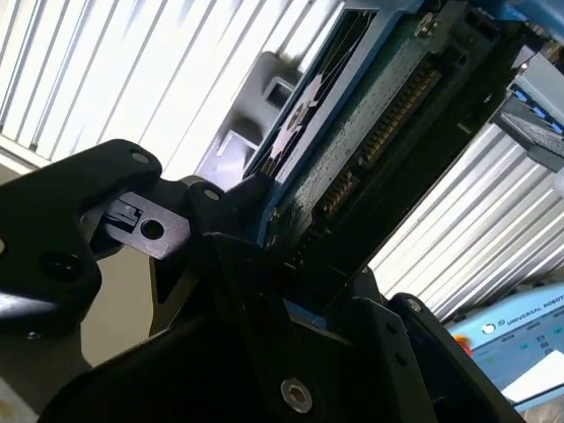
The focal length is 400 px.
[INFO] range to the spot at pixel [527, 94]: 11 in
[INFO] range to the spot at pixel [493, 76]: 4 in
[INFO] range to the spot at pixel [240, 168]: 18 in
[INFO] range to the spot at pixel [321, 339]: 4 in
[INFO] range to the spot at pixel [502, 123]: 17 in
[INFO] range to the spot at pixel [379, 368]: 3 in
